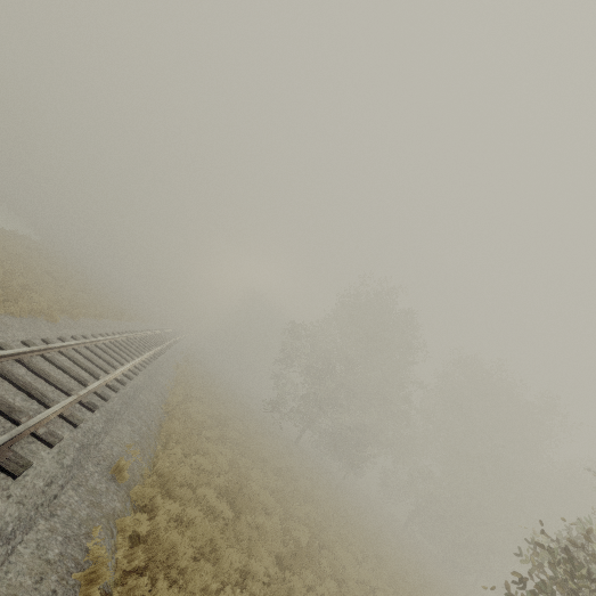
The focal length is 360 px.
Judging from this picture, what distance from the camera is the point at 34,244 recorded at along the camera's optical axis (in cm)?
3066

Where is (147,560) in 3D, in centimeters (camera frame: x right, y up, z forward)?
(-247, -433, 565)

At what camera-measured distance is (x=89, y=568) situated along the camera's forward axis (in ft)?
13.2

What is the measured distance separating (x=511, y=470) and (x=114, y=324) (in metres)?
34.4

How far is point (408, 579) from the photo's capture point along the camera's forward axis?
16011 millimetres

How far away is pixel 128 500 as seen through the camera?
6.38 meters

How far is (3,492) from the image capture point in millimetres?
4191

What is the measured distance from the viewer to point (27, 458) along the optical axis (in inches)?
200

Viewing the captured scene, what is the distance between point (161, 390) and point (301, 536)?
8.52 m

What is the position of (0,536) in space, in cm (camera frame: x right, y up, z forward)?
(-321, -258, 370)

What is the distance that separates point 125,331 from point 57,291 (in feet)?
13.9

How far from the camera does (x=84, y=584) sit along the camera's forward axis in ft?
13.2

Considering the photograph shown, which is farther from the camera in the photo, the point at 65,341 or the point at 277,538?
the point at 65,341

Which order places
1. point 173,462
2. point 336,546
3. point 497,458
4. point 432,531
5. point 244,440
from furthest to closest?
point 432,531 > point 497,458 > point 244,440 > point 336,546 > point 173,462

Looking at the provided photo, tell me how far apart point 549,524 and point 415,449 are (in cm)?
1171

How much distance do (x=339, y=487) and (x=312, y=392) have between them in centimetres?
858

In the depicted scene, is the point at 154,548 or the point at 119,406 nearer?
the point at 154,548

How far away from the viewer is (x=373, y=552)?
16414 mm

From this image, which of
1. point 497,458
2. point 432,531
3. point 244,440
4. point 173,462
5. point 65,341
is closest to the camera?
point 173,462

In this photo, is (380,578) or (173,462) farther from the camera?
(380,578)
